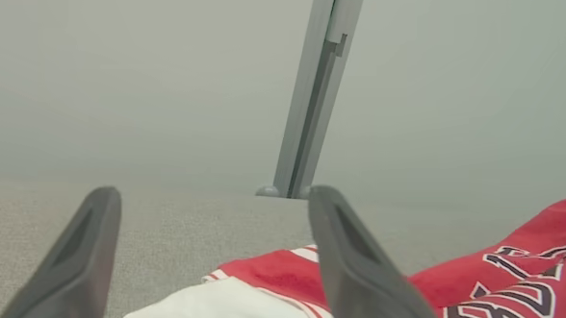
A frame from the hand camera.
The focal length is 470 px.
At what distance from the camera does point 546,93 appear? In meters, please. Use a full sentence.
From where the picture was taken, point 546,93 is about 0.818m away.

What depth does the camera see point 172,147 at? In meters, please. Use a full sentence.
Point 172,147 lies at roughly 0.718m from the camera.

Give the depth of point 348,264 relative to the camera. In meters, please. Use a full sentence.
From where the picture was taken, point 348,264 is about 0.084m away.

How far from the camera would you say point 485,190 is? In meters, please. Use a full sentence.
Point 485,190 is at a depth of 0.881m.

How far away does point 368,281 sit from the point where this was shot? In meters, please. Use a full sentence.
The depth of point 368,281 is 0.080m.

Depth estimate for point 453,205, please. In meters, please. Use a full sentence.
The distance between the lens and point 453,205 is 0.882m.

